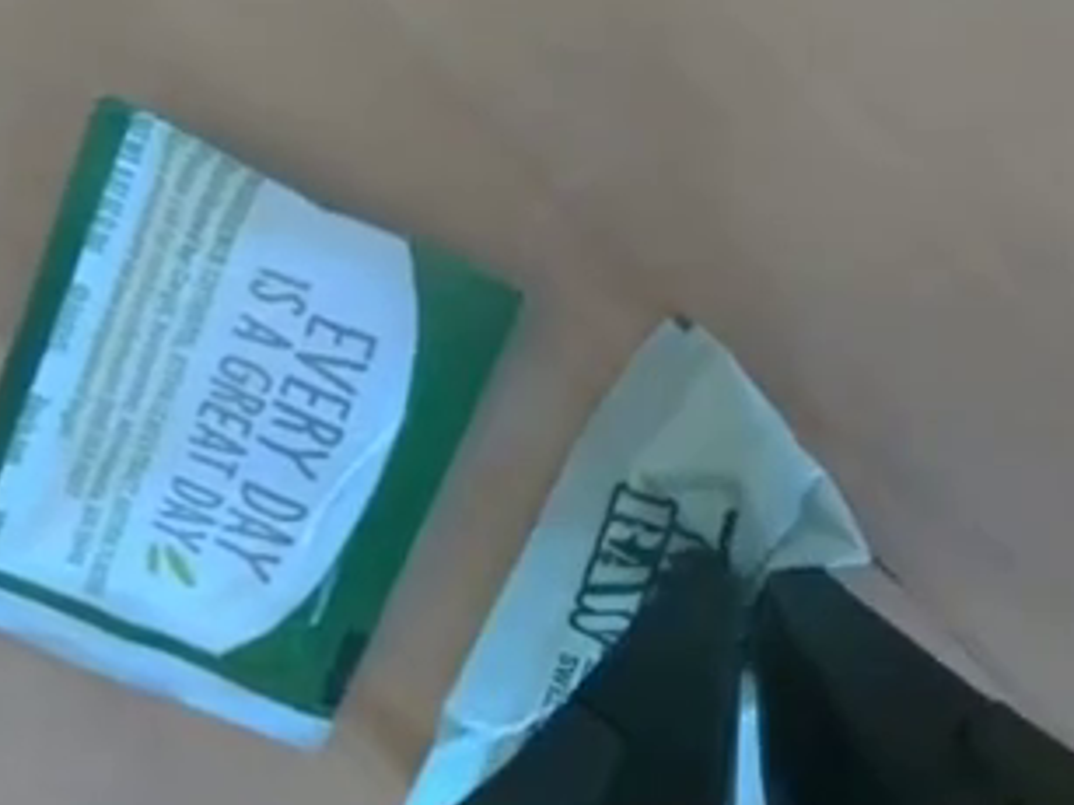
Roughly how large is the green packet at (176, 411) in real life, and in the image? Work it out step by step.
Physical size ≈ 4.1 cm
Edge pixels: (12, 350), (428, 506)
Size in pixels = √((428 − 12)² + (506 − 350)²) = 444 px
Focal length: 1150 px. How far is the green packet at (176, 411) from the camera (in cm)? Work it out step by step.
Depth = focal length × physical size / size in pixels = 1150 × 4.1 / 444 = 10.6 cm
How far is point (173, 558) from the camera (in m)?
0.11
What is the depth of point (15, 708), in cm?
11.8
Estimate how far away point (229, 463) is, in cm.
10.9
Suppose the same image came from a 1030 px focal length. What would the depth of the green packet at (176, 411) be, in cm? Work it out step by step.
Depth = focal length × physical size / size in pixels = 1030 × 4.1 / 444 = 9.5 cm
